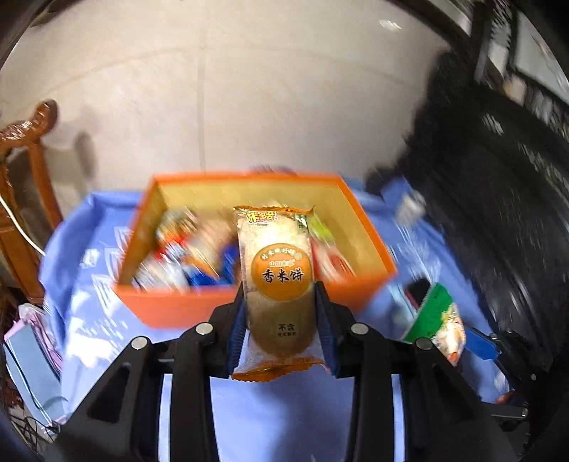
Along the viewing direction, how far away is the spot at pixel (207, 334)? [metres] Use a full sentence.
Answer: The spot at pixel (207, 334) is at a depth of 0.071 metres.
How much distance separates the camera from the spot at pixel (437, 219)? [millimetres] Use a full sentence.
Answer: The distance from the camera to the spot at pixel (437, 219) is 444 millimetres.
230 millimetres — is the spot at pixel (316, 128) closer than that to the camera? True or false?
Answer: false
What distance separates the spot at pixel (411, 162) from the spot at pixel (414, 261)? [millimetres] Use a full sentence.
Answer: The straight-line distance between the spot at pixel (411, 162) and the spot at pixel (414, 261) is 239 millimetres.
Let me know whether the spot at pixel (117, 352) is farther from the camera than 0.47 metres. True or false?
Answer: false
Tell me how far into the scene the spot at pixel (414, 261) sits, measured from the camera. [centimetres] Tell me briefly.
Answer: The depth of the spot at pixel (414, 261) is 41.9 centimetres.
